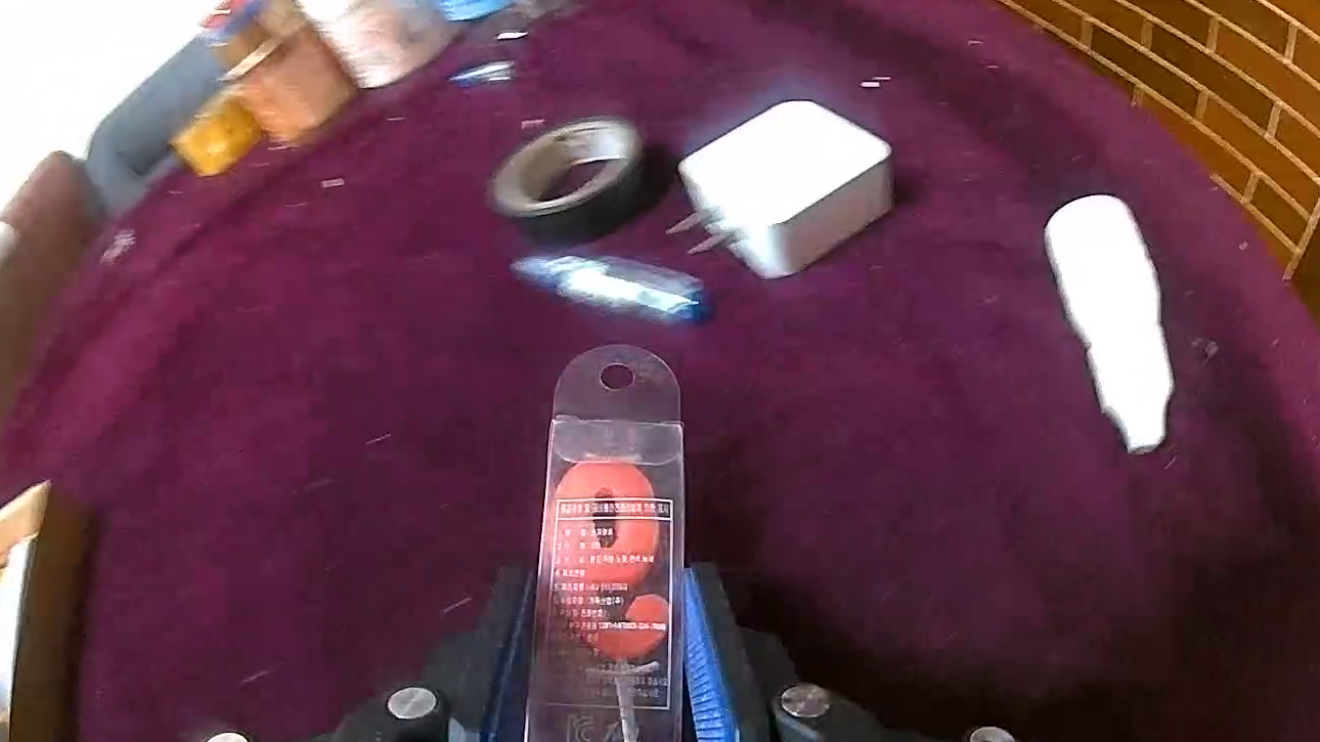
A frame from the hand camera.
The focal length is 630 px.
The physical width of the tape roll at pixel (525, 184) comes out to 2.2 in.
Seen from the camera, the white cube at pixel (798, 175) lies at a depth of 6.6 in.
